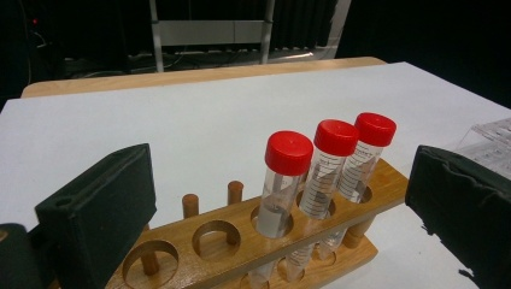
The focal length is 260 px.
Operator: If the wooden rack near <172, 253> were picked up and set down at the red cap near <288, 157>, which way would it have moved across the image: left or right?
Robot: right
Operator: Relative to where the wooden rack near <172, 253> is in the frame, is the red cap near <288, 157> up or down?
Robot: up
